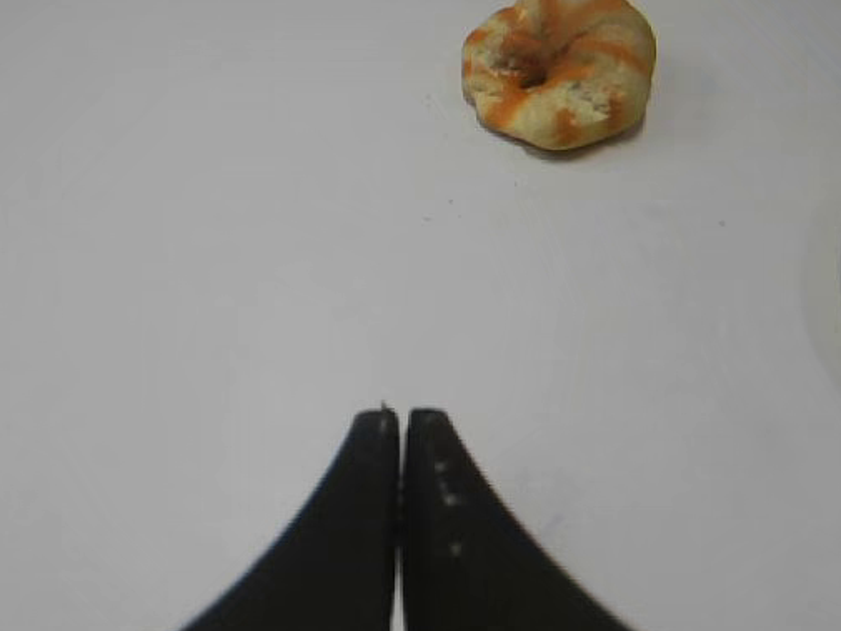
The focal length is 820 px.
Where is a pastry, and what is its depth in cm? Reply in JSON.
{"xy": [562, 65], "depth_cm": 41.2}
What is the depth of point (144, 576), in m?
0.291
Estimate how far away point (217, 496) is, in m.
0.306
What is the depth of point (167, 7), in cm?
48.4
